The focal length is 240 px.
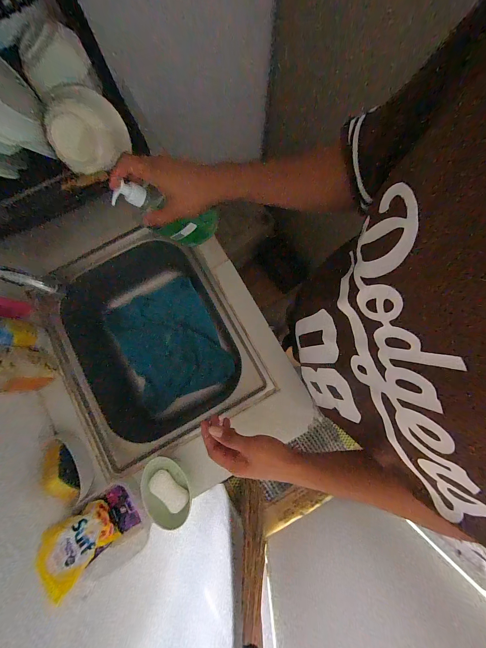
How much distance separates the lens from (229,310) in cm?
56.8

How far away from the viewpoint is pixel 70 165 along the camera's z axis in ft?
1.519

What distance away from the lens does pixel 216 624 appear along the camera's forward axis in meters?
0.694

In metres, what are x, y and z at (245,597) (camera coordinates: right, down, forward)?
(0.009, 0.903, 0.802)

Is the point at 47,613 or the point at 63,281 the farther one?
the point at 63,281

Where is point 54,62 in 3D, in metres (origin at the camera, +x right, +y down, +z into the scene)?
(-0.343, -0.477, 0.442)

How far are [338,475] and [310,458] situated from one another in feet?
0.132

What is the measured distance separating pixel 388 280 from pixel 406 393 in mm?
92

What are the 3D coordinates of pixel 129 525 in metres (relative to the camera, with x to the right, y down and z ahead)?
(-0.222, 0.394, 0.474)

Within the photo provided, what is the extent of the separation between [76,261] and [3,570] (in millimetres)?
554

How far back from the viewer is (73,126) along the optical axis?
1.353 ft

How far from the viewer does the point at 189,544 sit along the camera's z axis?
2.966 feet

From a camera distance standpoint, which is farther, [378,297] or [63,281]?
[63,281]

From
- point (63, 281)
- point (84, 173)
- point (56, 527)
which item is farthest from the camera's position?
point (63, 281)

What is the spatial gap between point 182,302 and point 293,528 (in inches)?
50.42

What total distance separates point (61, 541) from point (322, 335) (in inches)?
21.25

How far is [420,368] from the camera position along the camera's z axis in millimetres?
183

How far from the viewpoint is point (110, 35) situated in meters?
0.359

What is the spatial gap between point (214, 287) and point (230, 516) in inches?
42.21

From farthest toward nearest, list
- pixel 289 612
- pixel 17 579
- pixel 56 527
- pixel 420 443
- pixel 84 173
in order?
pixel 289 612 → pixel 84 173 → pixel 56 527 → pixel 17 579 → pixel 420 443

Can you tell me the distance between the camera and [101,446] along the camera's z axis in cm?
50.9

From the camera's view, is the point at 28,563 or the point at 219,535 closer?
the point at 28,563

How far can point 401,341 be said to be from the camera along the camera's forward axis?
0.646ft
